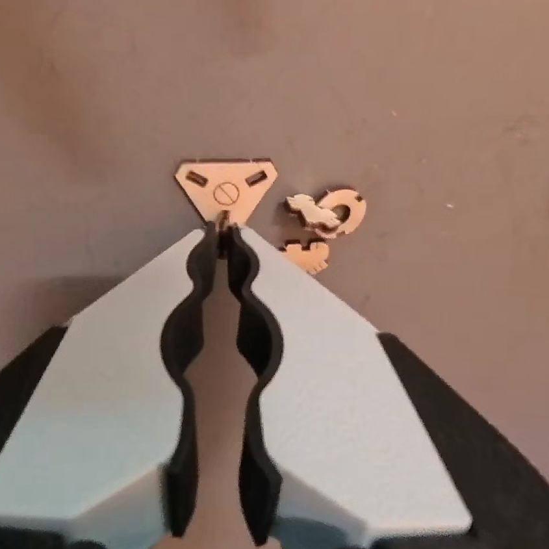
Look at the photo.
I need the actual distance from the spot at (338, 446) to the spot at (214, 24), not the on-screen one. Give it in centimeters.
10.6 cm.
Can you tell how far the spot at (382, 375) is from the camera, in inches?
3.4 in.
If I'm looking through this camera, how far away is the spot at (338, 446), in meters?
0.075 m.
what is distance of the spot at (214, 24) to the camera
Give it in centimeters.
13.1 cm.
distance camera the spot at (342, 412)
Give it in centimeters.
8.0 cm.
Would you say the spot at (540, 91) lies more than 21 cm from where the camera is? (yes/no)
No.
